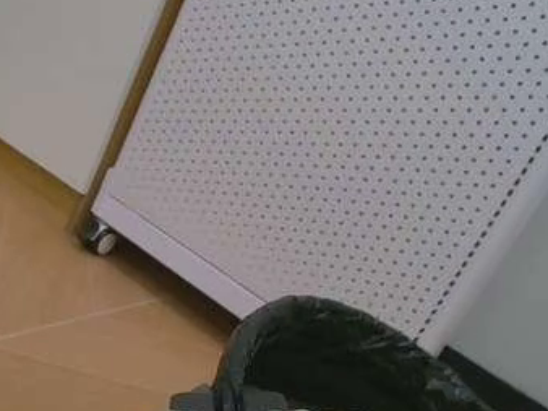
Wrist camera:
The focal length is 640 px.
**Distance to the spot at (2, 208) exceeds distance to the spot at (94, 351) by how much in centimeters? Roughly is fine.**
25cm

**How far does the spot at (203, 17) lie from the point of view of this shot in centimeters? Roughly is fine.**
94cm

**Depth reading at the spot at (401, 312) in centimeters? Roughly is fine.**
83cm

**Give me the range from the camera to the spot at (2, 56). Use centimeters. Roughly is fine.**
108cm

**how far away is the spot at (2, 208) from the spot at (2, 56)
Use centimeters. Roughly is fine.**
28cm

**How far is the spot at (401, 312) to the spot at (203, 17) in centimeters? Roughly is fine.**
50cm

